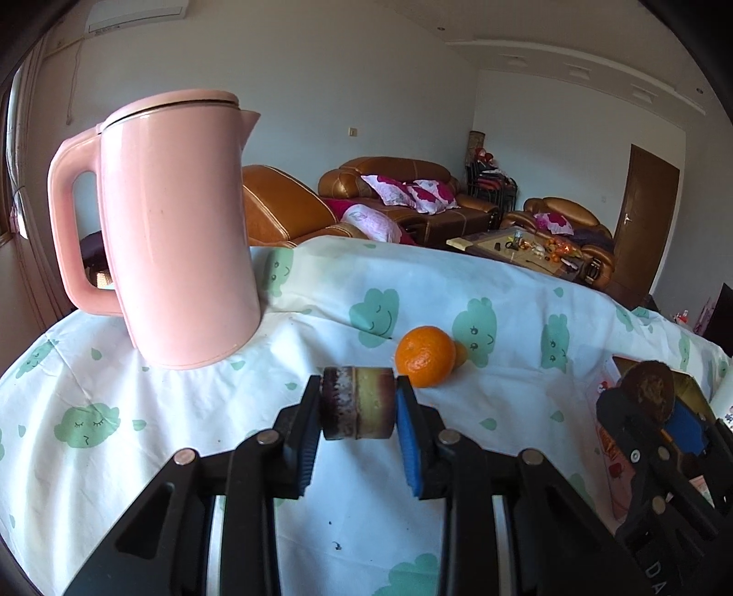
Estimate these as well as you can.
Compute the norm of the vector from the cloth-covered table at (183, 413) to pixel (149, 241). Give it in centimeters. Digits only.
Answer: 12.4
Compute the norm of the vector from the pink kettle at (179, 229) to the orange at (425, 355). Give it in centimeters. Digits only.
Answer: 19.6
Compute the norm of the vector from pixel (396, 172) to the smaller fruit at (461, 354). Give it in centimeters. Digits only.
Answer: 281.4
